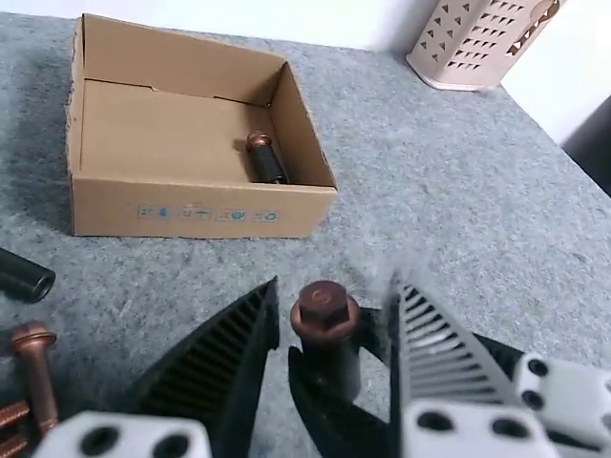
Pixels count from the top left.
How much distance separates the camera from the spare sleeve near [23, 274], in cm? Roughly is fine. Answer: 20cm
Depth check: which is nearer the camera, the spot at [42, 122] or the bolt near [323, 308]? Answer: The bolt near [323, 308]
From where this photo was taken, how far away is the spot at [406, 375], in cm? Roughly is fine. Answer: 9cm
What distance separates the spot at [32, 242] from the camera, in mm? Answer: 229mm
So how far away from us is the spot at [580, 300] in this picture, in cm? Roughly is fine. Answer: 38cm
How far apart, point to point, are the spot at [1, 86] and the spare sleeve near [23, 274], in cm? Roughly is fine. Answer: 16cm
